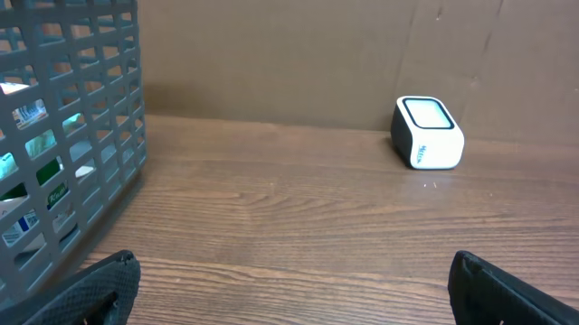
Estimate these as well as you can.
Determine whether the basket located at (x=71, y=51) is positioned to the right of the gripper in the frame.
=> Nope.
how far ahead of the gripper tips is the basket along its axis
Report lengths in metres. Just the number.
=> 0.171
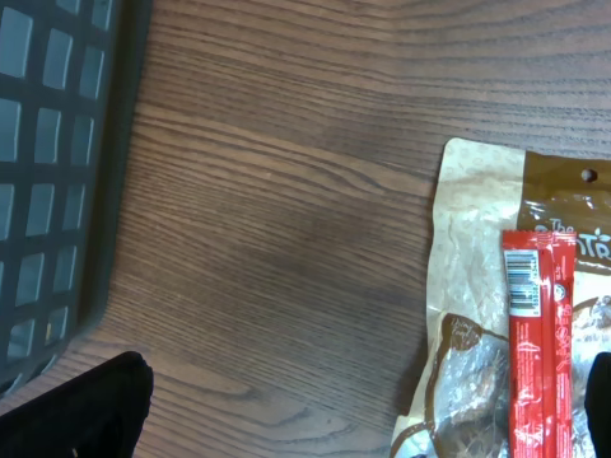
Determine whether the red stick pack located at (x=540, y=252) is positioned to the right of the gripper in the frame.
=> Yep.
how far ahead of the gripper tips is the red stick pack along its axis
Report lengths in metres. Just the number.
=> 0.107
